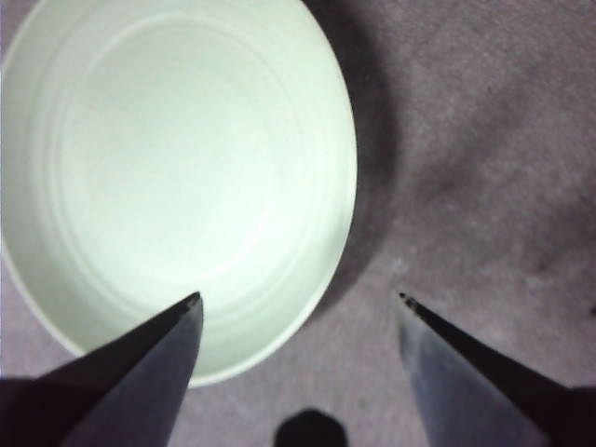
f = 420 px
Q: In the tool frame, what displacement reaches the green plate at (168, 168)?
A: left: 2.7 inches; up: 0.8 inches; forward: 3.6 inches
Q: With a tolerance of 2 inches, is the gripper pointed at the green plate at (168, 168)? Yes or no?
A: no
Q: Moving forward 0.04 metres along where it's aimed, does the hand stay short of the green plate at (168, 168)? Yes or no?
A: yes
